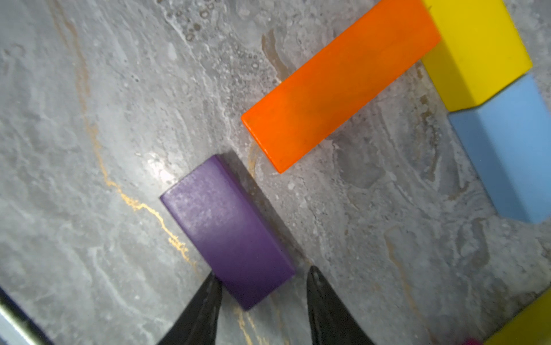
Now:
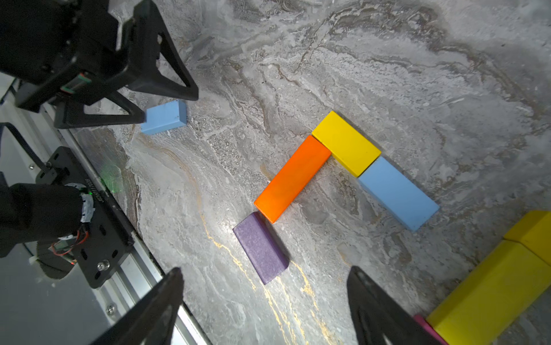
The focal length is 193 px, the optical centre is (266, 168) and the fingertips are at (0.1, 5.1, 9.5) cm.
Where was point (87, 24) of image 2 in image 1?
out of view
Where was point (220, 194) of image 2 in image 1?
[149, 83]
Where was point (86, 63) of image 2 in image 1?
out of view
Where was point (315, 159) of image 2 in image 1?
[404, 46]
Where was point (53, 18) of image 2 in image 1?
out of view
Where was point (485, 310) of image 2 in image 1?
out of view
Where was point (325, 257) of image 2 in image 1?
[361, 248]
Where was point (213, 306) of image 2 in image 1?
[110, 327]
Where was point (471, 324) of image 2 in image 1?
out of view
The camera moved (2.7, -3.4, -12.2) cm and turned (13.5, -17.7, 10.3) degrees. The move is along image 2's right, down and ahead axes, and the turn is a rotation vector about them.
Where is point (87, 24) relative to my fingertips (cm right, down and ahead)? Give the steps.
In image 1: out of view, so can't triangulate
Estimated depth ~ 12.8 cm
Right of the camera ~ -11.9 cm
Down from the camera ~ -8.9 cm
Offset = (right, down, depth) - fingertips = (-11.9, -8.9, 12.8) - (0.1, 5.1, 9.5) = (-12.0, -14.0, 3.3) cm
Between the fingers? no
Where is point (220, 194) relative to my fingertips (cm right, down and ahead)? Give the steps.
In image 1: (149, 83)
Lens distortion: small, but non-square pixels can throw off triangulation
Estimated depth ~ 22.9 cm
Right of the camera ~ -5.5 cm
Down from the camera ~ 2.8 cm
Offset = (right, down, depth) - fingertips = (-5.5, 2.8, 22.9) - (0.1, 5.1, 9.5) = (-5.6, -2.3, 13.4) cm
Between the fingers? no
